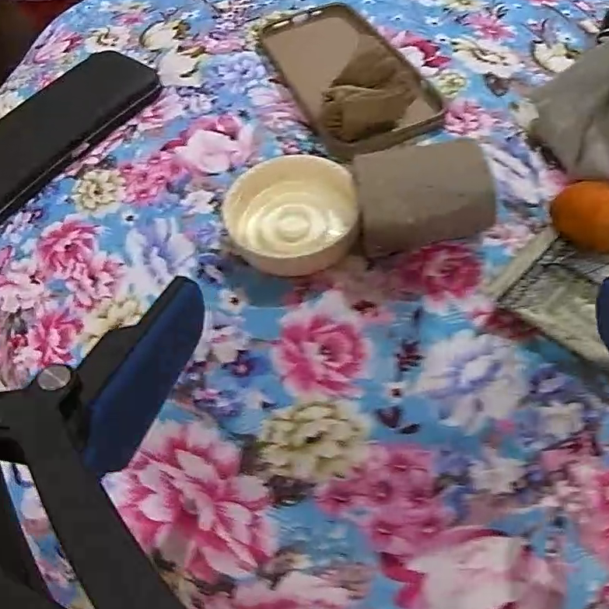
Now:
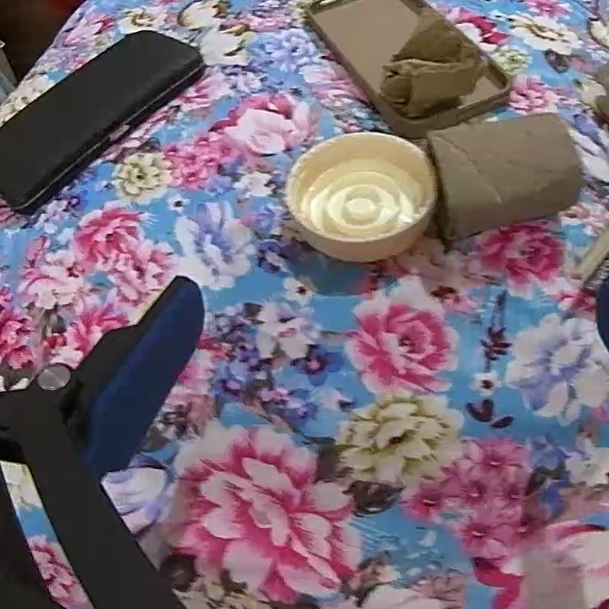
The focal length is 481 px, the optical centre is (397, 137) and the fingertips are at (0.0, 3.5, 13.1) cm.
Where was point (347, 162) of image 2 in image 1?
[280, 183]
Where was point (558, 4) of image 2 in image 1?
[503, 27]
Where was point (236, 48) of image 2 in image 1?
[191, 70]
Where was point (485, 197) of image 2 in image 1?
[401, 219]
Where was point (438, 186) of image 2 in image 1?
[359, 207]
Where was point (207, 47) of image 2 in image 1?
[164, 69]
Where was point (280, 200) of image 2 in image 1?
[220, 217]
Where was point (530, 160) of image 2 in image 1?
[446, 185]
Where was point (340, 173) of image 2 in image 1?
[273, 194]
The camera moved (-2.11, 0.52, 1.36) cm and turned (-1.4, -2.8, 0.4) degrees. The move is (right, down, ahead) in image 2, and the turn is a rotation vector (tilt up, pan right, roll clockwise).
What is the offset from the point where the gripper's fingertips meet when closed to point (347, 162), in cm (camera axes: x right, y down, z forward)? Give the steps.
Same point in image 1: (280, 183)
Lens distortion: small
Without the rotation = (280, 183) rotated by (1.4, 2.8, -0.4) degrees = (305, 171)
Parallax in x = 305 - 347 = -42 px
Pixels from centre = 305 - 397 = -92 px
Depth = (focal length · move right - pixels from centre · move ahead) / parallax = (481 · (-2.11) - (-92) · 1.36) / (-42) = (-1014.91 - (-125.12)) / (-42) = -889.79 / (-42) = 21.2 cm
Right of the camera = (x - centre x) · depth / focal length = (347 - 397) · 21.2 / 481 = -2.2 cm
Down from the camera = (y - centre y) · depth / focal length = (162 - 137) · 21.2 / 481 = 1.1 cm
From the fingertips = (right, down, depth) - fingertips = (-2.2, 1.1, 21.2) - (0.0, 3.5, 13.1) = (-2.2, -2.4, 8.1) cm
Between the fingers? no
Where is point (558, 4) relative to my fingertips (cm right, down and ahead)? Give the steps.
Same point in image 1: (503, 27)
Lens distortion: too large to triangulate
Depth by eye ≈ 32.5 cm
Right of the camera ≈ 11.7 cm
Down from the camera ≈ -9.6 cm
From the fingertips = (right, down, depth) - fingertips = (11.7, -9.6, 32.5) - (0.0, 3.5, 13.1) = (11.7, -13.1, 19.4) cm
Between the fingers? no
